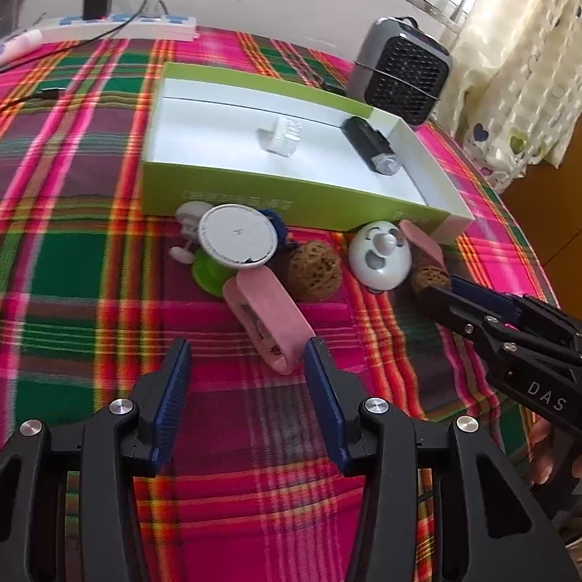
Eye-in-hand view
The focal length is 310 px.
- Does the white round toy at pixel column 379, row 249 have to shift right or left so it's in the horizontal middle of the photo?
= left
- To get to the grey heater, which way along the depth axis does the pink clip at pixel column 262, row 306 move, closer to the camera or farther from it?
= farther
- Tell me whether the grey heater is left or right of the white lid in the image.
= right
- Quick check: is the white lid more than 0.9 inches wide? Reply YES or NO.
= YES
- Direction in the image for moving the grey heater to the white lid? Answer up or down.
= down
